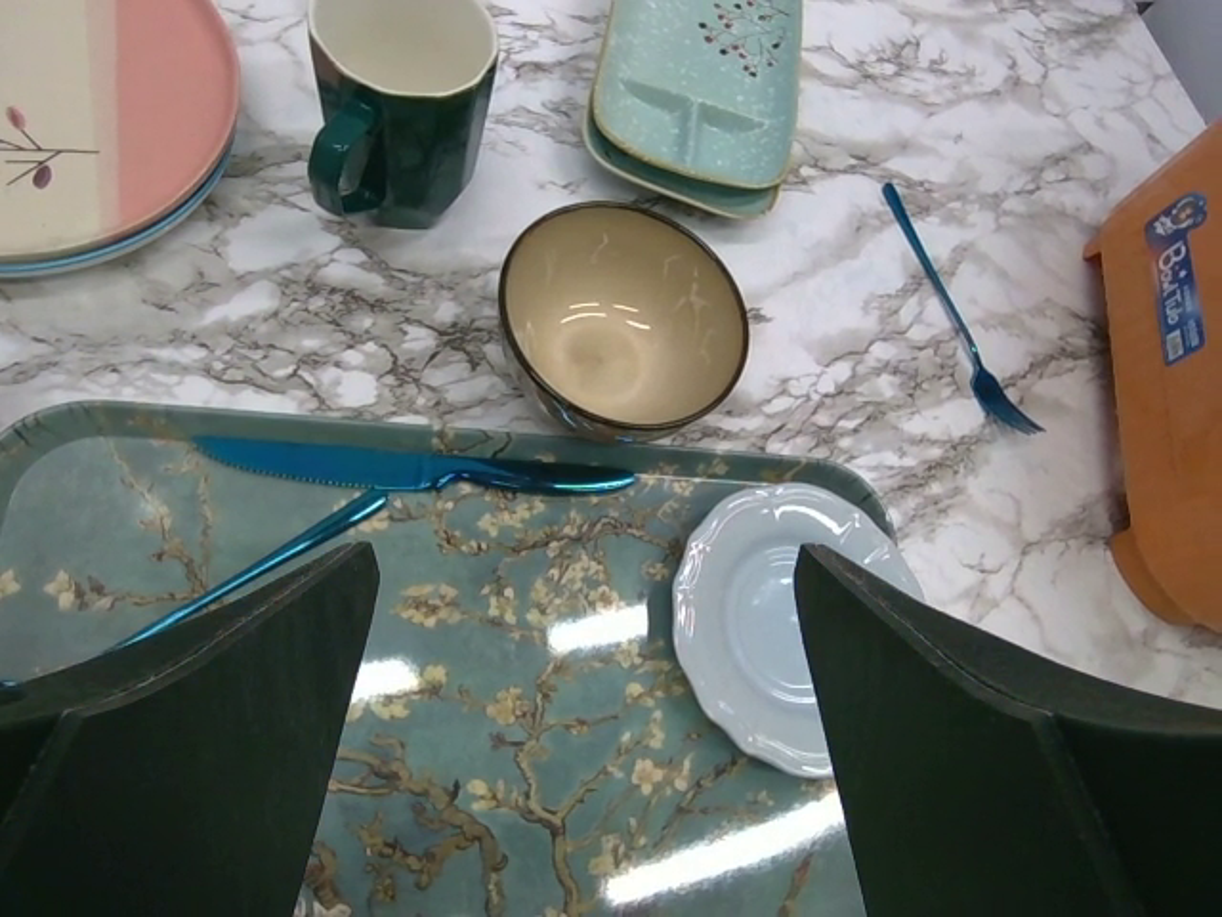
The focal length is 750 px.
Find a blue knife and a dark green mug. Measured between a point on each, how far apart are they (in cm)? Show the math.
Blue knife: pixel (340, 467), depth: about 36.3 cm
Dark green mug: pixel (405, 67), depth: about 33.2 cm
Offset in the image plane: about 18.3 cm
Depth offset = 36.3 - 33.2 = 3.1 cm
Straight-line distance = sqrt(offset in the image plane^2 + depth offset^2) = sqrt(18.3^2 + 3.1^2) = 18.6 cm
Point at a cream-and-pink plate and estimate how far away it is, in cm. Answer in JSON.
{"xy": [117, 86], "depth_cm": 39.4}
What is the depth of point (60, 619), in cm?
31.1
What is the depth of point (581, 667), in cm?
36.2
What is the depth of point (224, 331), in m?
0.378
